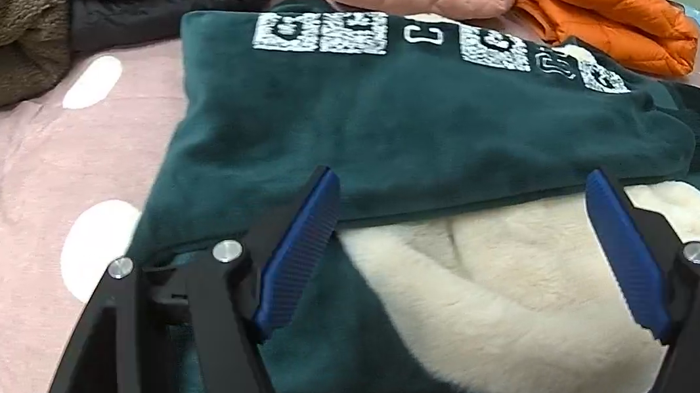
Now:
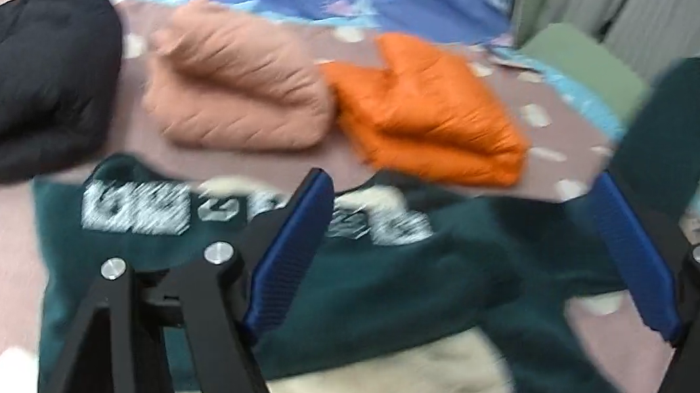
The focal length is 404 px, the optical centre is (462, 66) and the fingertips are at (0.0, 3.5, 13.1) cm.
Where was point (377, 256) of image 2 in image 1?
[590, 96]
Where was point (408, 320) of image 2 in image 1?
[633, 152]
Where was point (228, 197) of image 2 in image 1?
[435, 25]
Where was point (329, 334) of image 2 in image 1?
[558, 152]
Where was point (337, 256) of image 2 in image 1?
[552, 89]
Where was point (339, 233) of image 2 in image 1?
[553, 70]
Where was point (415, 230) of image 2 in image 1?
[615, 85]
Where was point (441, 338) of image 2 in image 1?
[660, 180]
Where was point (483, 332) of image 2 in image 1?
[692, 186]
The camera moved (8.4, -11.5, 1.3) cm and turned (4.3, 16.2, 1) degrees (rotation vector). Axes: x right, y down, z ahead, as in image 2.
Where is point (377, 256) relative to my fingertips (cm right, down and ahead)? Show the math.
In image 1: (590, 96)
Lens distortion: too large to triangulate
Depth by eye ~ 30.9 cm
Right of the camera ~ -7.2 cm
Down from the camera ~ 16.1 cm
Offset = (right, down, depth) - fingertips = (-7.2, 16.1, 30.9) - (0.0, 3.5, 13.1) = (-7.2, 12.6, 17.8) cm
Between the fingers? no
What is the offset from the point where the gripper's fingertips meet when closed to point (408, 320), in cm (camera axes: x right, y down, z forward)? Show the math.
In image 1: (633, 152)
Lens distortion: too large to triangulate
Depth by eye ~ 26.0 cm
Right of the camera ~ -4.1 cm
Down from the camera ~ 19.3 cm
Offset = (right, down, depth) - fingertips = (-4.1, 19.3, 26.0) - (0.0, 3.5, 13.1) = (-4.1, 15.8, 12.9) cm
Between the fingers? no
